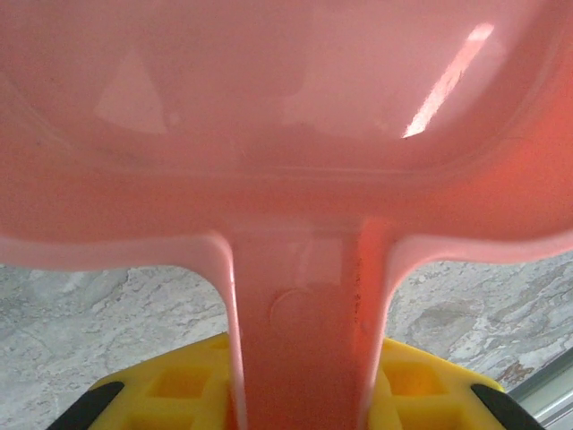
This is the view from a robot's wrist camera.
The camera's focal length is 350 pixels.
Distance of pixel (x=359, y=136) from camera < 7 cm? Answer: no
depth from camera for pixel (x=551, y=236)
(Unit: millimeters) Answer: The depth is 64 mm.
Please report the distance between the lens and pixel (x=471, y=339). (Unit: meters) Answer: Its depth is about 0.152 m.
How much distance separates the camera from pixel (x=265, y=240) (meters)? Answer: Close to 0.058 m.
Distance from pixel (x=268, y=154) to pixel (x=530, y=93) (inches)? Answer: My estimate is 2.7 in.
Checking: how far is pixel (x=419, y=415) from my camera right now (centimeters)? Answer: 6.0 cm, roughly.
